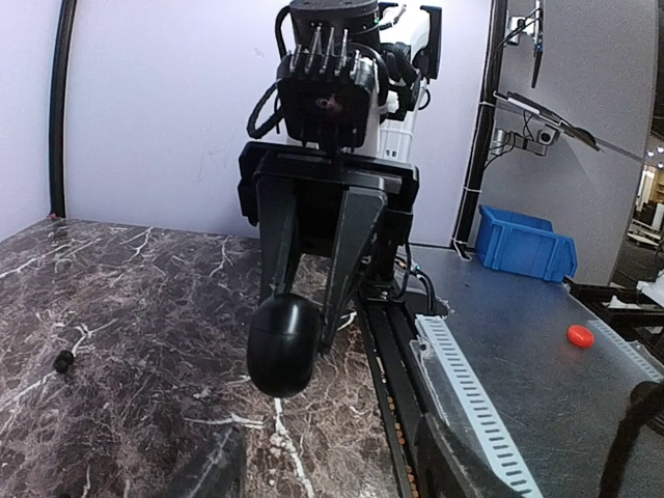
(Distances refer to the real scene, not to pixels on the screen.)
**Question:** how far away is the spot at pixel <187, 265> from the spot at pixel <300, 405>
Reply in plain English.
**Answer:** The distance is about 345 mm.

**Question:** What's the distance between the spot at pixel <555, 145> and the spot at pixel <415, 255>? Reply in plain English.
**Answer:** About 659 mm.

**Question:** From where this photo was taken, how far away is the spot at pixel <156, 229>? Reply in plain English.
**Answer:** Estimated at 692 mm.

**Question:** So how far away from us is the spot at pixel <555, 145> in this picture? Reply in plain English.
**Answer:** Around 924 mm.

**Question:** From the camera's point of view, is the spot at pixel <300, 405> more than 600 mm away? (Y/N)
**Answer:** N.

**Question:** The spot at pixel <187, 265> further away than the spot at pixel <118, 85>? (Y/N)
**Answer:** N.

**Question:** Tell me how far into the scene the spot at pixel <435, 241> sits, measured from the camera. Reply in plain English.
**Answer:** The spot at pixel <435, 241> sits about 831 mm away.

